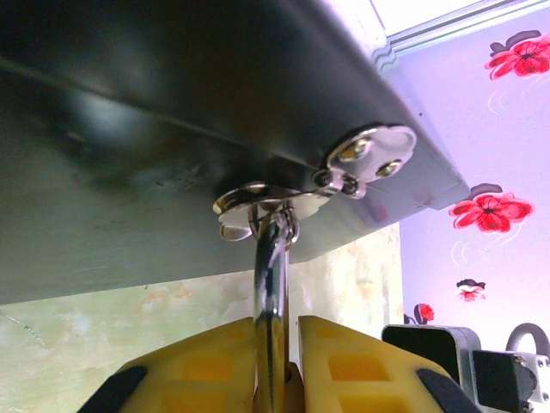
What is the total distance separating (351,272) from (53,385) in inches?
12.11

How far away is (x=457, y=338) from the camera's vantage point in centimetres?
15.4

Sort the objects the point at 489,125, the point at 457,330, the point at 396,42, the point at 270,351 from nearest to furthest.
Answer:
the point at 270,351
the point at 457,330
the point at 489,125
the point at 396,42

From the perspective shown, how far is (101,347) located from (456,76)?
2.367ft

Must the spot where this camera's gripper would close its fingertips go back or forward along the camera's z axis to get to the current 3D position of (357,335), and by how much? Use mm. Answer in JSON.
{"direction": "back", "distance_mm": 18}

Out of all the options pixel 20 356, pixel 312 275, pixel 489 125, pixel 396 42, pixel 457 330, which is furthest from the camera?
pixel 396 42

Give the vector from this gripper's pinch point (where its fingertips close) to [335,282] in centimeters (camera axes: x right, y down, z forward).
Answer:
(6.1, 4.9, 25.3)

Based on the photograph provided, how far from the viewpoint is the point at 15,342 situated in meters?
0.120

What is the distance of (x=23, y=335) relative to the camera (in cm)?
12.2

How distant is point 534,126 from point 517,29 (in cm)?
18.5

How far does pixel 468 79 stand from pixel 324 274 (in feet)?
1.741

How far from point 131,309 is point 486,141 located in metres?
0.643

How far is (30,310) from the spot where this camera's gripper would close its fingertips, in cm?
9.7

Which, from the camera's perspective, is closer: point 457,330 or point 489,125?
point 457,330

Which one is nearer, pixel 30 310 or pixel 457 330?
pixel 30 310

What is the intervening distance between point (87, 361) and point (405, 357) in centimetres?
13.1

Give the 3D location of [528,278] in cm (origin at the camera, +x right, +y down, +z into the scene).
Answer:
(40.2, 11.4, 52.9)

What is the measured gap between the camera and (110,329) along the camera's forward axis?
14.9 centimetres

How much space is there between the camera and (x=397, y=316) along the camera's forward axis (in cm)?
52.4

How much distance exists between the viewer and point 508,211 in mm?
559

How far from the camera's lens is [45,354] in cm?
12.8

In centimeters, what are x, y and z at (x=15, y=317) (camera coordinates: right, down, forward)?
(-9.4, 4.0, 12.1)

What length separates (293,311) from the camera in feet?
0.903

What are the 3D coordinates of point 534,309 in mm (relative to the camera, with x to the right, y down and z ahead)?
(404, 160, 519)

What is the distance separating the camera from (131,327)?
158 millimetres

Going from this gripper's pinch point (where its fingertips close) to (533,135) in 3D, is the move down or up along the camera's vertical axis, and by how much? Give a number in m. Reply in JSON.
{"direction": "up", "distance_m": 0.148}

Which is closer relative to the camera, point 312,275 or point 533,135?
point 312,275
